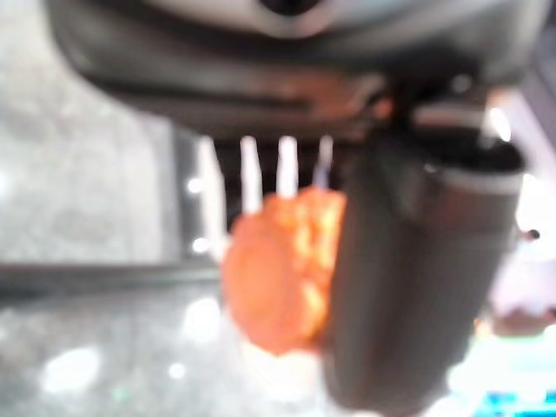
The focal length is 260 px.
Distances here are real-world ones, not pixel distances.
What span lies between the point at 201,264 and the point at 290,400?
26.9 cm

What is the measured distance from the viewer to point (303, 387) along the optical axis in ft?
1.525

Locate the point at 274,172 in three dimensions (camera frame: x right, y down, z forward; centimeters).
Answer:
(-0.9, -2.6, 15.0)

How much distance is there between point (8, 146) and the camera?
0.477 meters

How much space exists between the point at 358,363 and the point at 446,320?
0.028 metres

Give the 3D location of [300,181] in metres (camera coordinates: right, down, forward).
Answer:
(0.005, -0.022, 0.153)

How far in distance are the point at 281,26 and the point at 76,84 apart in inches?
32.17

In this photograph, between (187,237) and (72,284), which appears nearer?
(72,284)

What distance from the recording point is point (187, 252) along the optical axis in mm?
709

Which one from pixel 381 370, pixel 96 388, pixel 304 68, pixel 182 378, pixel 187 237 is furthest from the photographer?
pixel 187 237

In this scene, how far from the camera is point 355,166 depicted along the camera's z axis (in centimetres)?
5.8

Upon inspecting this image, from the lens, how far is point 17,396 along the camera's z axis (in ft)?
0.619

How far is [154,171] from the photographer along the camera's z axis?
0.719 meters

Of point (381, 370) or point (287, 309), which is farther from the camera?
point (287, 309)

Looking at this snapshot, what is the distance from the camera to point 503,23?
39mm

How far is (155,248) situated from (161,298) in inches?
15.46

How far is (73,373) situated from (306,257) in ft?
0.818

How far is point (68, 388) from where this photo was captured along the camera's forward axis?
8.46 inches

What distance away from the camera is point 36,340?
210mm

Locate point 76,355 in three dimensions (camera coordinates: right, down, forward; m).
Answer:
(-0.186, 0.119, 0.227)

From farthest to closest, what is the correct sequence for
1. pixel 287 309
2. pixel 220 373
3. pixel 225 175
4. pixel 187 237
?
pixel 187 237
pixel 220 373
pixel 225 175
pixel 287 309

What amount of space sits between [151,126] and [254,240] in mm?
789

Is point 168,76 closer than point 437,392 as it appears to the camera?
Yes
